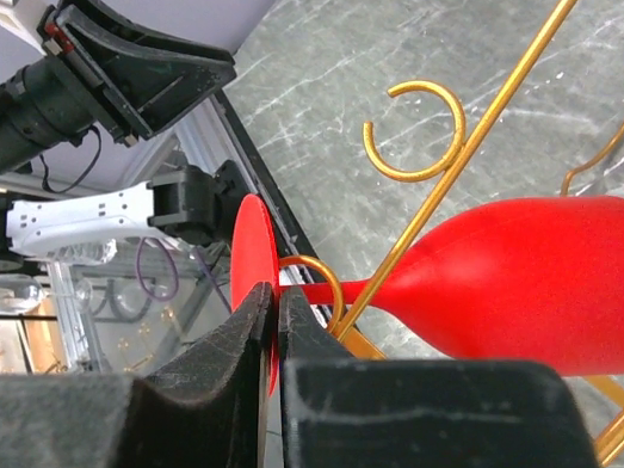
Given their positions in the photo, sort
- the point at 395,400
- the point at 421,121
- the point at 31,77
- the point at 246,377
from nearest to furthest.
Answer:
1. the point at 395,400
2. the point at 246,377
3. the point at 31,77
4. the point at 421,121

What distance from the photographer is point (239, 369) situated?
80mm

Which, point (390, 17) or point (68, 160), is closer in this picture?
point (390, 17)

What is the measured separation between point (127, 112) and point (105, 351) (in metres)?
0.692

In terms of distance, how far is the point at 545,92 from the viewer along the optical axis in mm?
456

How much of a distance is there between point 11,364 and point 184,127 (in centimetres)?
194.9

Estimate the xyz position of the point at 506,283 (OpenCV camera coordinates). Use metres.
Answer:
(0.066, 0.017, 0.161)

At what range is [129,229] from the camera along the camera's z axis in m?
0.570

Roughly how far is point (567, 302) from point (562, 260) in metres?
0.014

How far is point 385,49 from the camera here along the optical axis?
1.884ft

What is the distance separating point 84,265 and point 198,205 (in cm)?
50.7

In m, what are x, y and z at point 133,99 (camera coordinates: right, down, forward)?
(-0.129, -0.097, 0.333)

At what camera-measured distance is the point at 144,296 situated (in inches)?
33.84

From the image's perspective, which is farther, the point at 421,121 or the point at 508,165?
the point at 421,121

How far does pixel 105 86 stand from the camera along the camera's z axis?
1.046 ft

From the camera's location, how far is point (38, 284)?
79.2 centimetres

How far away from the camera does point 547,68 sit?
0.459 meters

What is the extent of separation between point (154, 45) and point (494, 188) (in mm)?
339

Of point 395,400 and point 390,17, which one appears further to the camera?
point 390,17

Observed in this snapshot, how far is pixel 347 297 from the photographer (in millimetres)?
172

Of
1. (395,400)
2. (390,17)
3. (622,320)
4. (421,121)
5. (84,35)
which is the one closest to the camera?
(395,400)

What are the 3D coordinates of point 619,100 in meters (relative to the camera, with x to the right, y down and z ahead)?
(0.272, -0.117, 0.418)
